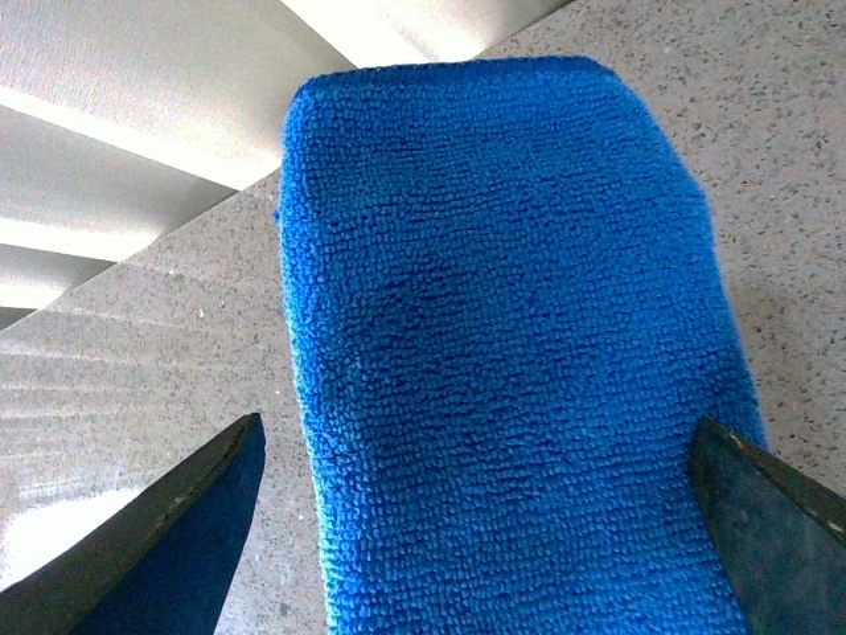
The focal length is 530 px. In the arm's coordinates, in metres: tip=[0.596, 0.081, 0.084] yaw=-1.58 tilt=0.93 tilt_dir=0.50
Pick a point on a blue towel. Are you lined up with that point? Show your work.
Blue towel: at (512, 327)
Spot straight below the gripper: (469, 436)
Gap right in the image ≈ 0.007 m
Gap up in the image ≈ 0.022 m
Image right, in the arm's axes = (cos(yaw), sin(yaw)) = (cos(-1.58), sin(-1.58)) = (-0.009, -1.000)
Image up, in the arm's axes = (-sin(yaw), cos(yaw)) = (1.000, -0.009)
Move = gap right × image right + gap up × image up = 0.007 × (-0.009, -1.000) + 0.022 × (1.000, -0.009) = (0.022, -0.007) m
Goal = tip + move = (0.596, 0.081) + (0.022, -0.007) = (0.618, 0.074) m
Length of the move = √(0.022² + (-0.007)²) = 0.023 m
Lined up (within 0.02 m)? 0.023 ≥ 0.02, so no
